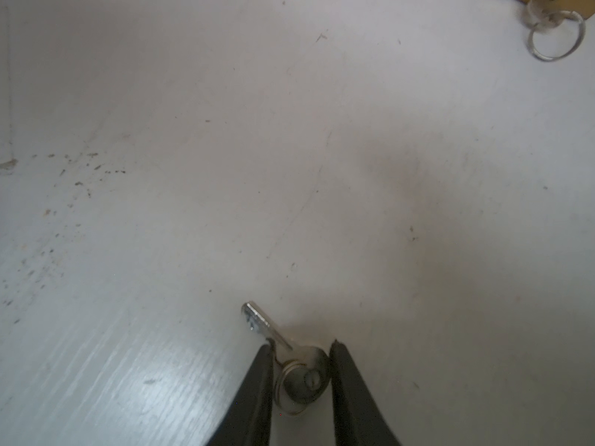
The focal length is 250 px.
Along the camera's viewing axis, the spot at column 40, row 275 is 10.5 centimetres out.
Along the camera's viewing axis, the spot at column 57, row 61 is 12.4 centimetres out.
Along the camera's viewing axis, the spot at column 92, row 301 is 10.4 centimetres out.
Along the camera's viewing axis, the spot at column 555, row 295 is 10.6 centimetres out.
